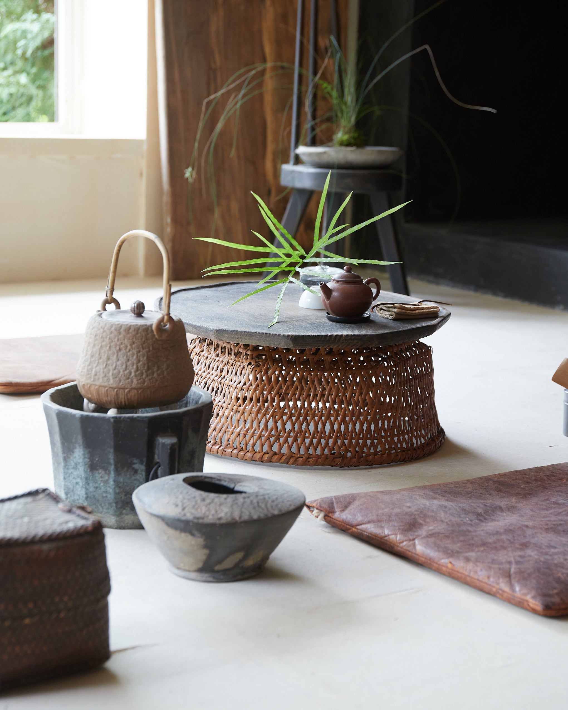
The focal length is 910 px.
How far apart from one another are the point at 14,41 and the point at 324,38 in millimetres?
1641

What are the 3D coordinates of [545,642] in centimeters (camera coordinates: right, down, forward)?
(40, 44, 140)

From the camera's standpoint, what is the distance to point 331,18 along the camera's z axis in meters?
4.95

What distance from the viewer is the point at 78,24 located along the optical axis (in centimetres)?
491

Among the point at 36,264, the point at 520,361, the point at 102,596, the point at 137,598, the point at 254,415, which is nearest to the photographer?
the point at 102,596

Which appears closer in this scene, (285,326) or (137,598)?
(137,598)

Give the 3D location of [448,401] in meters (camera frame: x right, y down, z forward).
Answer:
(0.50, 0.14, 2.79)

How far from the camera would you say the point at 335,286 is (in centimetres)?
222

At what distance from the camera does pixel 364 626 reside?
144 cm

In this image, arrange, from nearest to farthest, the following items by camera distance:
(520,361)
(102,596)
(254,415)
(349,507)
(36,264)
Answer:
(102,596)
(349,507)
(254,415)
(520,361)
(36,264)

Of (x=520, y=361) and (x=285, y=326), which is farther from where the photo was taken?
(x=520, y=361)

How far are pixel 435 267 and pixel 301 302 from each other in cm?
257

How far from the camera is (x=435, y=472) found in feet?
7.14

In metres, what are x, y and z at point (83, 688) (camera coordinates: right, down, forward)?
(-0.27, 0.45, 1.24)

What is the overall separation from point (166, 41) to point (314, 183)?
3.83 ft

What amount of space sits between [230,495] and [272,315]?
2.80 feet

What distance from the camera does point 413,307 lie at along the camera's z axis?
2281mm

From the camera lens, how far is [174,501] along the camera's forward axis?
1.49 metres

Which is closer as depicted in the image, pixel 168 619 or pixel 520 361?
pixel 168 619

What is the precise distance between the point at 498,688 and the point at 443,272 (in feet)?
12.2

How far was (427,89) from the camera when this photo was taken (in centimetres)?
502

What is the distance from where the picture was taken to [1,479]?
2.03m

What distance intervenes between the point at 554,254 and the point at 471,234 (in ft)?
1.99
